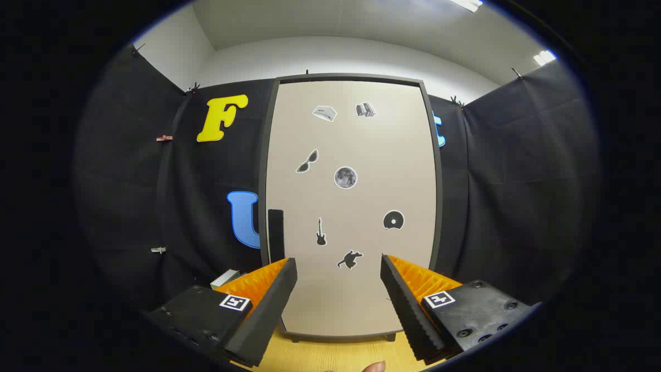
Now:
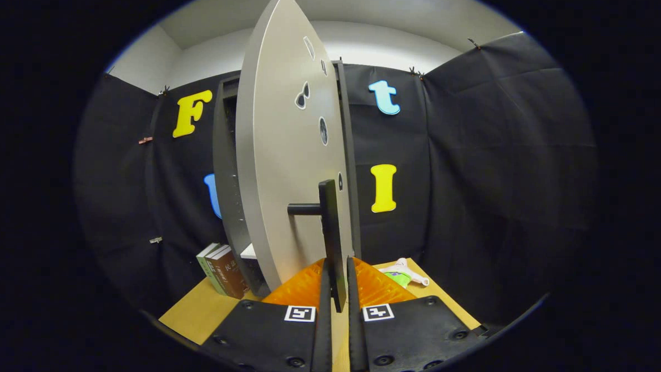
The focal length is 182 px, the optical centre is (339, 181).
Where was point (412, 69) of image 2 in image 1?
[453, 99]
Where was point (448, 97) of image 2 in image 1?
[488, 130]
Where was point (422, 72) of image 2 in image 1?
[462, 102]
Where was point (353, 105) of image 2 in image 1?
hidden
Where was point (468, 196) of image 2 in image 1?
[500, 231]
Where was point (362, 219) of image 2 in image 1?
hidden
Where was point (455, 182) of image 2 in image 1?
[490, 218]
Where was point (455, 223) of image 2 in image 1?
[484, 258]
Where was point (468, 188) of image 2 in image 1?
[501, 223]
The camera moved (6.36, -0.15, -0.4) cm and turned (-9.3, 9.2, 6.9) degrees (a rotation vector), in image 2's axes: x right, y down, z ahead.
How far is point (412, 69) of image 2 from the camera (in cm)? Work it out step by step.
Match in image 1: (453, 99)
Lens distortion: too large to triangulate
Estimated depth ≈ 98.7 cm
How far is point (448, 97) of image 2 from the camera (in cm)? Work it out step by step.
Match in image 1: (488, 130)
Lens distortion: too large to triangulate
Estimated depth ≈ 84.0 cm
